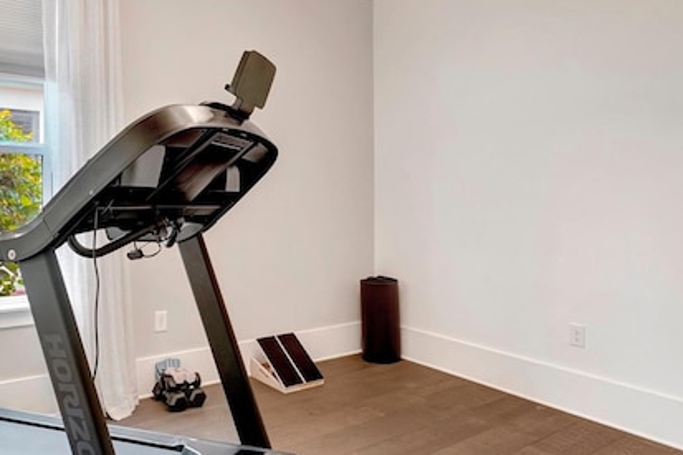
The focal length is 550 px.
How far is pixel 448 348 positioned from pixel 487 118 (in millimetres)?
1442

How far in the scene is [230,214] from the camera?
10.8ft

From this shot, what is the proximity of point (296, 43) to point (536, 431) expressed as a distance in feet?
8.77

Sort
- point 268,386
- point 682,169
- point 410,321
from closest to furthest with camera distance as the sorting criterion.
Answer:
1. point 682,169
2. point 268,386
3. point 410,321

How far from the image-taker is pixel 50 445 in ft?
6.35

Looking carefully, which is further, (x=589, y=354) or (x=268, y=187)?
(x=268, y=187)

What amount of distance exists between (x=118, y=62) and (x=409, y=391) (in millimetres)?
2412

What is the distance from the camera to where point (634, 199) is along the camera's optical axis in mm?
2750

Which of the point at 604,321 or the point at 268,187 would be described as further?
the point at 268,187

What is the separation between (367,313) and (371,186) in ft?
3.08

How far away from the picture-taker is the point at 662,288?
8.74 feet

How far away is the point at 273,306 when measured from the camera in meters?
3.54

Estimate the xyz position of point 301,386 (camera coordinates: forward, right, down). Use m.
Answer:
(3.20, -0.24, 0.94)

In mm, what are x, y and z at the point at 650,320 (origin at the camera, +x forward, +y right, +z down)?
(2704, 1436, 437)

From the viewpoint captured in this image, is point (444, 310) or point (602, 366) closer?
point (602, 366)

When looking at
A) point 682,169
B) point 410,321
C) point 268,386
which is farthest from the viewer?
point 410,321

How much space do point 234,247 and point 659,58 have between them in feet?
7.78

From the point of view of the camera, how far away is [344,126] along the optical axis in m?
3.91

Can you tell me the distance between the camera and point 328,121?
3809mm

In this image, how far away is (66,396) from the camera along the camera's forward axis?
4.09 feet

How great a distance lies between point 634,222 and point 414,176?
1426 mm

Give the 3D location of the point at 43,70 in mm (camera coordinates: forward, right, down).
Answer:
(2679, -1513, -798)

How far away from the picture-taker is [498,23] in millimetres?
3292
